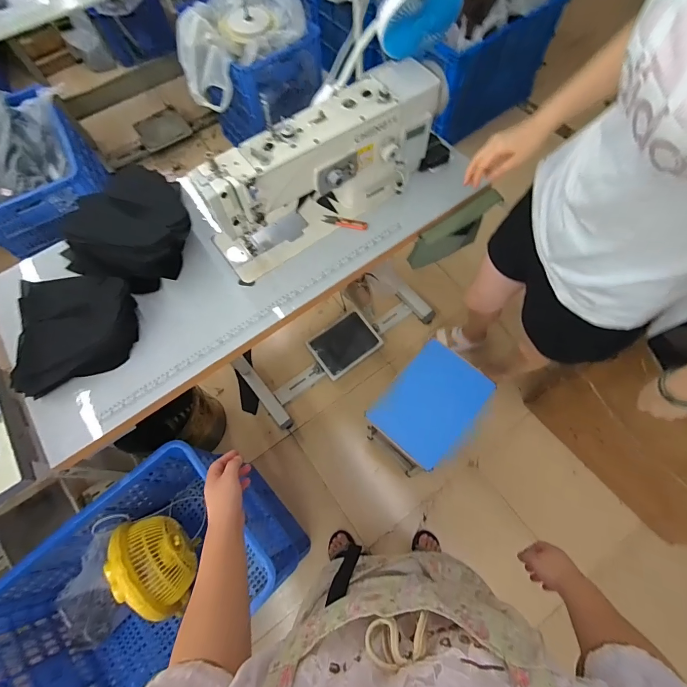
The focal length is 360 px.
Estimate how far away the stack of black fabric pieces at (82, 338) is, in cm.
78.4
